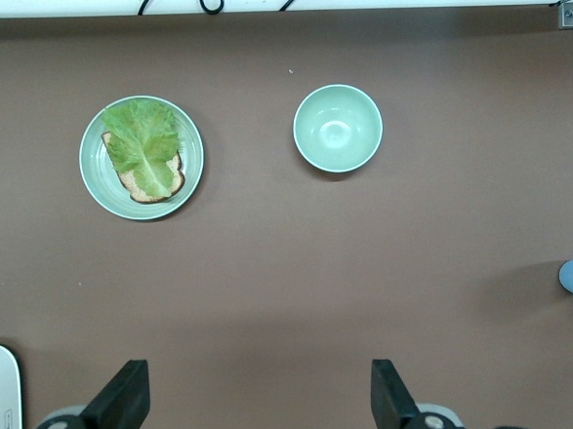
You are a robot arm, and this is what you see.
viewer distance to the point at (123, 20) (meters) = 0.64
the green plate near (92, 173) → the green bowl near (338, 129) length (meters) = 0.40
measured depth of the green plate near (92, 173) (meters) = 0.61
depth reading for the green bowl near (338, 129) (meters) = 0.61
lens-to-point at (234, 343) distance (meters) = 0.61
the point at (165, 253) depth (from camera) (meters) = 0.62
